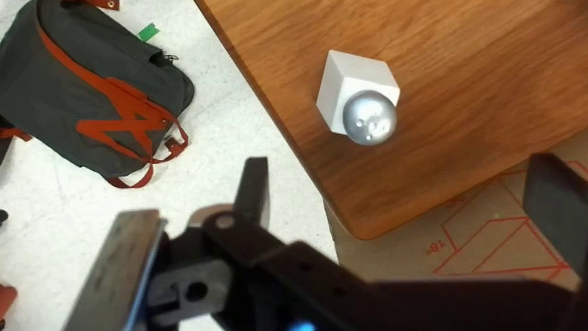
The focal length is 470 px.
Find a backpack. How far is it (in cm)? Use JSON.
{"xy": [84, 88], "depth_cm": 91.9}
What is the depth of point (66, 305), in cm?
119.6
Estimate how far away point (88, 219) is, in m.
1.118
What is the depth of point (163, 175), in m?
1.094
